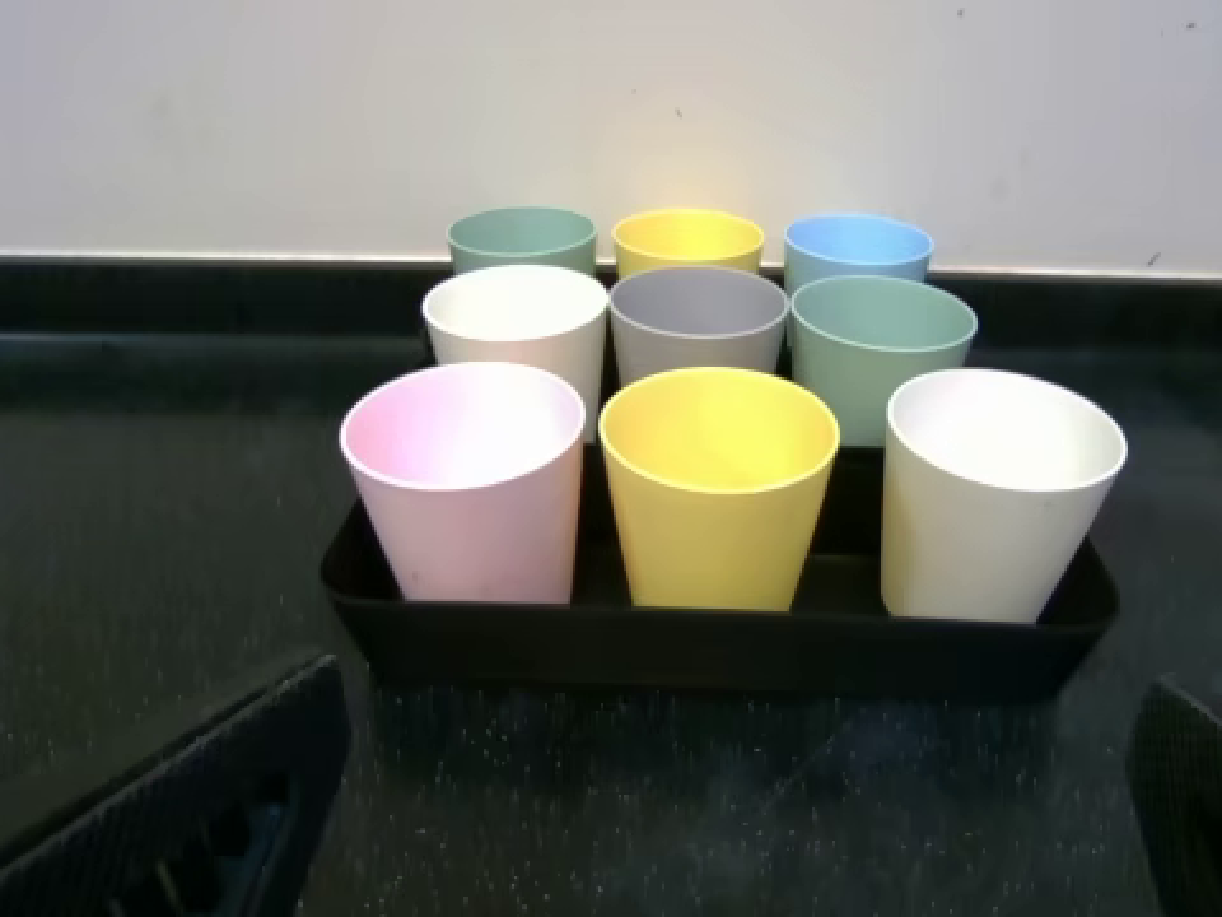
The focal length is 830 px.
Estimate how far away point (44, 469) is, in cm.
37.8
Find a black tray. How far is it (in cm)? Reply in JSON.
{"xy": [833, 648], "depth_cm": 25.9}
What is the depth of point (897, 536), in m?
0.271
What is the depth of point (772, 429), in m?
0.283
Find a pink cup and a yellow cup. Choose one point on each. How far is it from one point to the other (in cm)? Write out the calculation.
Pink cup: at (462, 436), depth ~ 28.1 cm
Yellow cup: at (716, 434), depth ~ 29.1 cm
Offset across the image ~ 8.7 cm
Depth offset = 29.1 - 28.1 = 1.0 cm
Total distance = sqrt(offset across the image**2 + depth offset**2) = sqrt(8.7**2 + 1.0**2) = 8.8 cm
